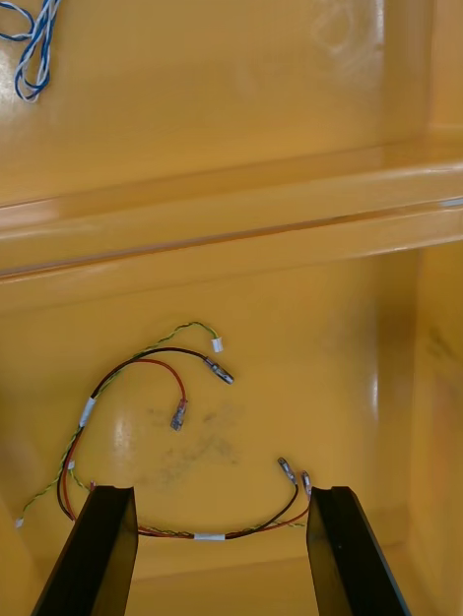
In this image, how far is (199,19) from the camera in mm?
173

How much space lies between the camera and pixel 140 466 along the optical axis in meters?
0.270

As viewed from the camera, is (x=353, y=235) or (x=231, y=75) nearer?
(x=353, y=235)

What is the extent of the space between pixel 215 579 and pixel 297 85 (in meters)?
0.355

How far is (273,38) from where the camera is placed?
0.178 meters

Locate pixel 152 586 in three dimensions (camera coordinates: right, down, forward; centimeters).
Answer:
(-6.5, 22.9, 31.3)

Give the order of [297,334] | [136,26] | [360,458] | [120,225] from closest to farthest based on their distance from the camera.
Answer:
[120,225], [136,26], [297,334], [360,458]

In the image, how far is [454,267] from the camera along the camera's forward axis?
0.664ft

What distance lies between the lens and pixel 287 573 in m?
0.309

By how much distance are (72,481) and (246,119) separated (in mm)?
261

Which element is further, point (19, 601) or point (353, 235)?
point (19, 601)

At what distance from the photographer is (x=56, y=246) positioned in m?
0.146

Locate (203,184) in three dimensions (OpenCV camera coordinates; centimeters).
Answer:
(-1.3, -5.7, 17.9)

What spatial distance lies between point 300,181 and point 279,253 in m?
0.028

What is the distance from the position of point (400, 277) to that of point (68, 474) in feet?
0.841

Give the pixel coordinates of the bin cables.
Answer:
[88, 411]

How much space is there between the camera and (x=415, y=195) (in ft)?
0.481

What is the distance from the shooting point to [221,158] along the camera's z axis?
0.645 feet
